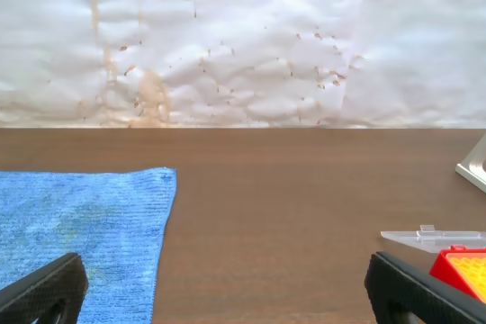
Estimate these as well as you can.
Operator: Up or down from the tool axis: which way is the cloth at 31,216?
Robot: Down.
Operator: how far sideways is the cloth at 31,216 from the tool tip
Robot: Left by 0.251 meters.
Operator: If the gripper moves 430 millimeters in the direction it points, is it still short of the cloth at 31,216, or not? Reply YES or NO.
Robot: NO.
